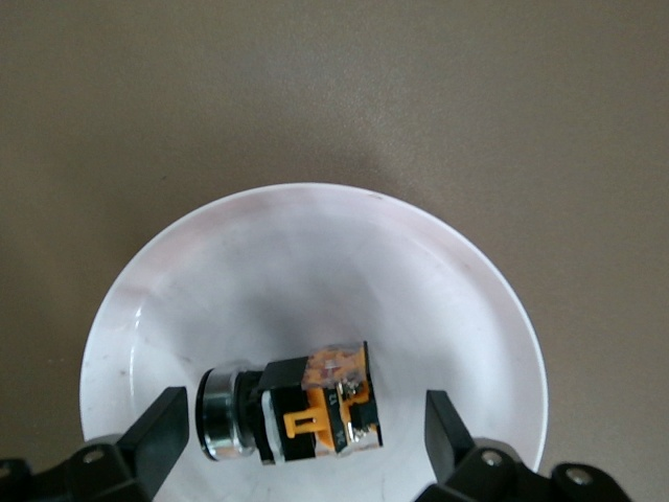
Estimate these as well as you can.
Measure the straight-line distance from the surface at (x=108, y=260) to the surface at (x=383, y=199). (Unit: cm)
Around 12.0 centimeters.
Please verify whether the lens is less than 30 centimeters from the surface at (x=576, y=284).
Yes.
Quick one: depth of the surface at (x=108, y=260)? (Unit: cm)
Around 17.2 centimeters.
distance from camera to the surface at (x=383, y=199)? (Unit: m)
Around 0.143 meters.
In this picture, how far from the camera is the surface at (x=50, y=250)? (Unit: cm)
Around 17.2 centimeters.
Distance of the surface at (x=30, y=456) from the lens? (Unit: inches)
Around 7.4 inches.
